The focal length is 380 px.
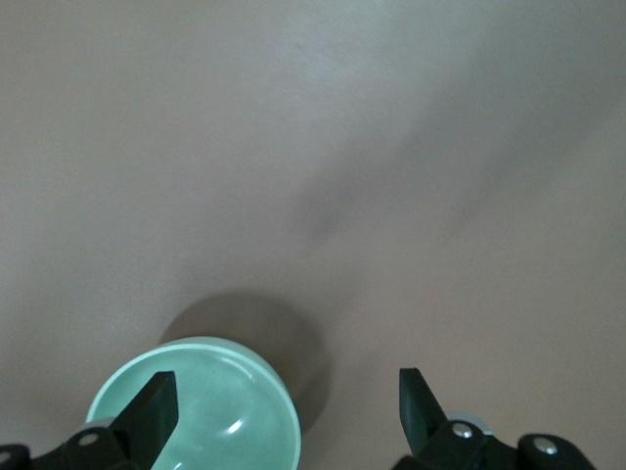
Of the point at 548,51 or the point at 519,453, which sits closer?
the point at 519,453

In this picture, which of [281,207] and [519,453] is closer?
[519,453]

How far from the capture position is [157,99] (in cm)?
25.8

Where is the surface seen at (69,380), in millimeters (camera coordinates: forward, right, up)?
(281, -184, -108)

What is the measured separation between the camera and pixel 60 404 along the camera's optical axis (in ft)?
0.930

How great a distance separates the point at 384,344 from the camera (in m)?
0.290

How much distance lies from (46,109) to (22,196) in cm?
6.3

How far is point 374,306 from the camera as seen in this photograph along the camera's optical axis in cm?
28.6

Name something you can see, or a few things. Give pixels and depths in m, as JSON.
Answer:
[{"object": "green bowl", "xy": [216, 431], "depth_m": 0.272}]

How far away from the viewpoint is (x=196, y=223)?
0.272m

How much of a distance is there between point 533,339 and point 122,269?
0.315 metres

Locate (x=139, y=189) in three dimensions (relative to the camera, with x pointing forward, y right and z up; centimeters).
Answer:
(26.7, -12.5, 3.3)

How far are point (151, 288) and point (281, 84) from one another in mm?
173

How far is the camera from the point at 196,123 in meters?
0.262

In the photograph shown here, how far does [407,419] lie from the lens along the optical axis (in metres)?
0.136

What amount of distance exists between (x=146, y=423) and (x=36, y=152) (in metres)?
0.227

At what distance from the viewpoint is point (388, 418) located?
0.976 ft

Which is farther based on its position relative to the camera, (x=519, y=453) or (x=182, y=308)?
(x=182, y=308)
